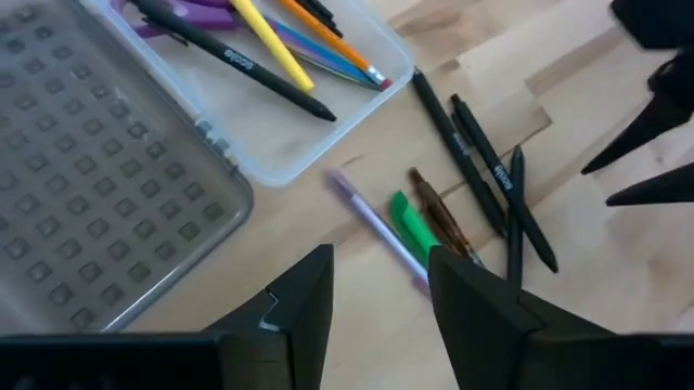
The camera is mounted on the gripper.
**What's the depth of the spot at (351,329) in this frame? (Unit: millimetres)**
213 millimetres

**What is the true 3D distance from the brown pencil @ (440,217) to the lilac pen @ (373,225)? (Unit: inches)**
1.8 inches

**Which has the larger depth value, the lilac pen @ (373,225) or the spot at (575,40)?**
the spot at (575,40)

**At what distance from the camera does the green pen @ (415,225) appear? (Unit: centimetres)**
22.9 centimetres

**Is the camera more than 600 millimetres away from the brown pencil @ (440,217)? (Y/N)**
N

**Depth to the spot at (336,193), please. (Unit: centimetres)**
23.3 centimetres

